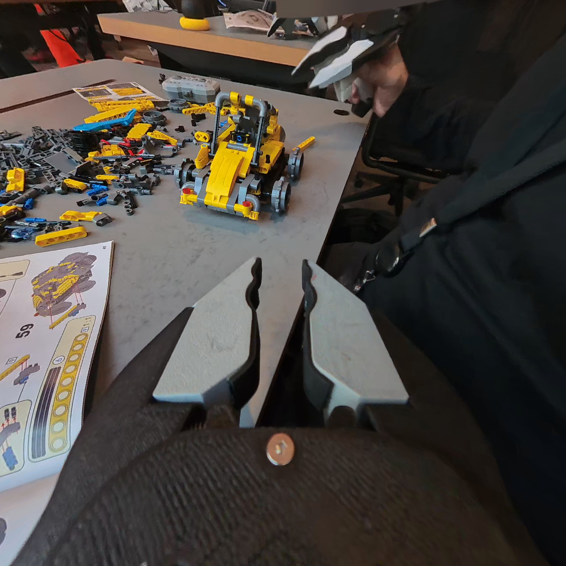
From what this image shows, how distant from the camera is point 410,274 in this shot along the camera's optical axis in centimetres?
20.4

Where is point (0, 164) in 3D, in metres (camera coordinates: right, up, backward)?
(-0.343, 0.143, -0.288)

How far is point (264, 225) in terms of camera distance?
26.5 cm

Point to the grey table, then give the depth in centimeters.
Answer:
[184, 245], 23.7 centimeters

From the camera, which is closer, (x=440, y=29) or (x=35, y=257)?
(x=35, y=257)

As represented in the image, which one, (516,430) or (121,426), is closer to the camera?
(121,426)

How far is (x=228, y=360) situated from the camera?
73mm

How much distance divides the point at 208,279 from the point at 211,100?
0.451 metres

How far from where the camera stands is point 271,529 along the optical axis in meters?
0.040

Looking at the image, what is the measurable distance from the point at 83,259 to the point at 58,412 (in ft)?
0.448

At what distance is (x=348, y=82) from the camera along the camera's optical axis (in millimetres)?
363

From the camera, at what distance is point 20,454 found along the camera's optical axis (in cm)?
12.2

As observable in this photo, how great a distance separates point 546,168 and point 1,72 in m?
3.062

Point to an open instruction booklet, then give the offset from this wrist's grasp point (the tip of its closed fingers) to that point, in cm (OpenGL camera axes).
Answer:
(46,352), offset (-15.5, -6.0, -0.3)

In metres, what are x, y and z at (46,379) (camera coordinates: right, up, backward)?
(-0.143, -0.058, -0.143)

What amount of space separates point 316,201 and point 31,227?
0.298 m

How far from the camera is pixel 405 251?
21.3 centimetres

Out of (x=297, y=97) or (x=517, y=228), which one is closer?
(x=517, y=228)

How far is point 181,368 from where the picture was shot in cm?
7.0
